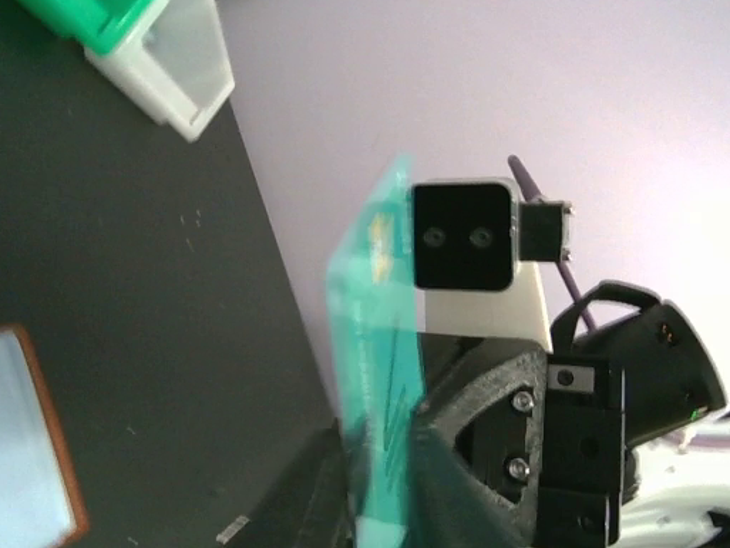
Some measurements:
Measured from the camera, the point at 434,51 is 79.3 centimeters away.
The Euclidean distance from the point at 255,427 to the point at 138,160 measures 24.7 centimeters.
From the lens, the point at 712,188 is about 70.5 centimeters away.
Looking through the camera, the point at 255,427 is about 49.1 centimeters away.
